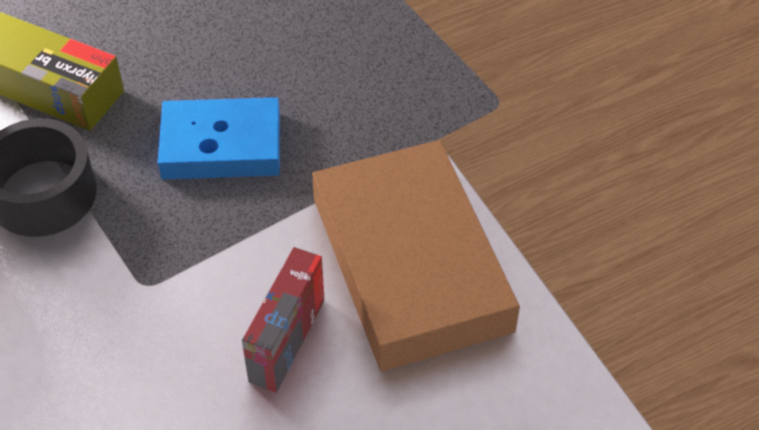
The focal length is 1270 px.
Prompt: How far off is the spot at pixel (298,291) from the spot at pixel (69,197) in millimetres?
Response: 235

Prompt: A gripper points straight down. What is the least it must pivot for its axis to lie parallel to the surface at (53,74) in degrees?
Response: 90

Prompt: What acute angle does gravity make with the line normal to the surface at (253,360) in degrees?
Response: 90

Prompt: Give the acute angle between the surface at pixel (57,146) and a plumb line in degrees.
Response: 0

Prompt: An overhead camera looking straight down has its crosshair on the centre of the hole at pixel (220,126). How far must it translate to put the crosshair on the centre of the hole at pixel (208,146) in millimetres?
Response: 25

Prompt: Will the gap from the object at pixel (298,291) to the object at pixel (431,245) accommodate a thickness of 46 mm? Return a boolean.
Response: False

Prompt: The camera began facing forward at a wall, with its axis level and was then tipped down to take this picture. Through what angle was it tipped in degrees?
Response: 53

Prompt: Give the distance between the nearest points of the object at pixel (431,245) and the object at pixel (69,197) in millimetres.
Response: 195

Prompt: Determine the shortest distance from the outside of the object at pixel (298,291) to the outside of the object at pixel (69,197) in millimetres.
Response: 206

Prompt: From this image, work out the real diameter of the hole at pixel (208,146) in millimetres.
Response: 18

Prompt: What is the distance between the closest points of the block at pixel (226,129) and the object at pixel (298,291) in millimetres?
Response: 128

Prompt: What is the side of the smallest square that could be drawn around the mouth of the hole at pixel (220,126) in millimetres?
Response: 14

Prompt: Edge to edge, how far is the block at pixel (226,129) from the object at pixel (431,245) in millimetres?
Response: 44

